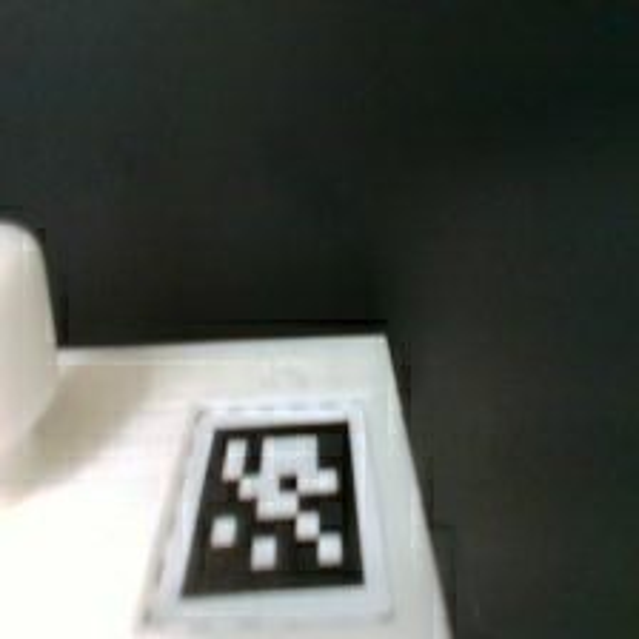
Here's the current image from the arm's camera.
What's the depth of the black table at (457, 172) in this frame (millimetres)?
I'd estimate 94 millimetres.
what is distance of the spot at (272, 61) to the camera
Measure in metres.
Roughly 0.086 metres.
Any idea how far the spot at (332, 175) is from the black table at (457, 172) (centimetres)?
Around 2.6 centimetres, point to point.
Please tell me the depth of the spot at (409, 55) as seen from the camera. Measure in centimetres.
8.8 centimetres from the camera.
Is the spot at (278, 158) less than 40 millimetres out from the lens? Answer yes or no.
no
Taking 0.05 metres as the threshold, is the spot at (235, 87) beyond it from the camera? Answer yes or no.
yes
